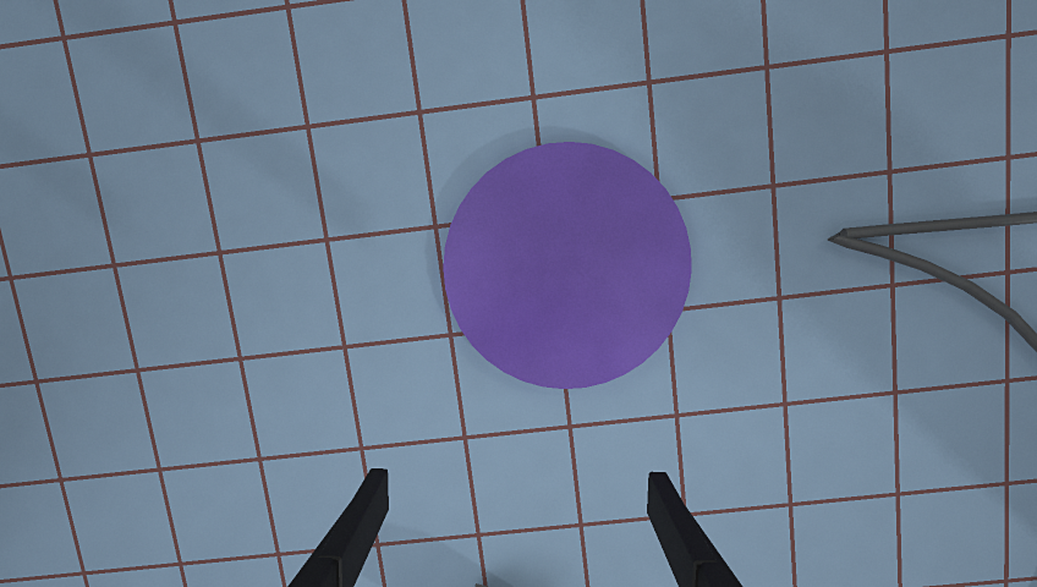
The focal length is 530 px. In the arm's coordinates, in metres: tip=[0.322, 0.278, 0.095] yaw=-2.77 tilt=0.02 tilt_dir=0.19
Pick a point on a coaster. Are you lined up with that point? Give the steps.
Coaster: pixel (568, 265)
Going straight down, the gripper lands at: (521, 420)
Error right in the picture: about 0.016 m
Error up in the picture: about 0.061 m
Picture right, in the arm's axes = (cos(yaw), sin(yaw)) = (cos(-2.77), sin(-2.77)) = (-0.932, -0.363)
Picture up, in the arm's axes = (-sin(yaw), cos(yaw)) = (0.363, -0.932)
Move = error right * picture right + error up * picture up = 0.016 * (-0.932, -0.363) + 0.061 * (0.363, -0.932) = (0.007, -0.063) m
New position = tip + move = (0.322, 0.278) + (0.007, -0.063) = (0.329, 0.215) m
Length of the move = sqrt(0.007^2 + (-0.063)^2) = 0.063 m
Lined up (within 0.02 m)? 0.063 >= 0.02, so no
